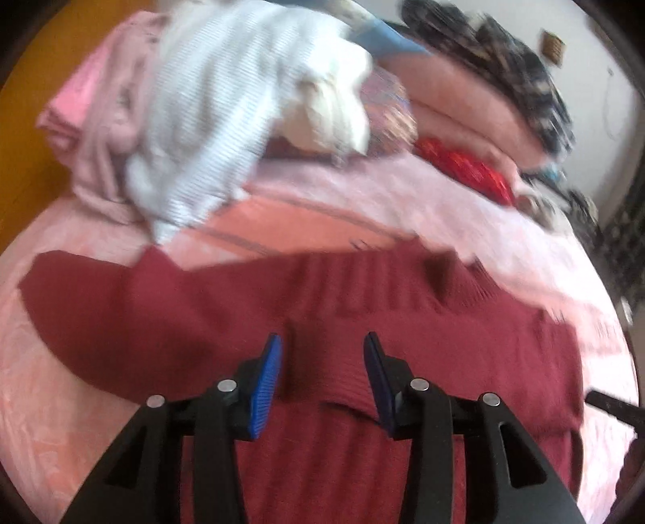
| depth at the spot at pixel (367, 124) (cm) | 32.5 |
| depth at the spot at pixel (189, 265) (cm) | 25.3 |
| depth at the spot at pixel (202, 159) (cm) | 22.6 |
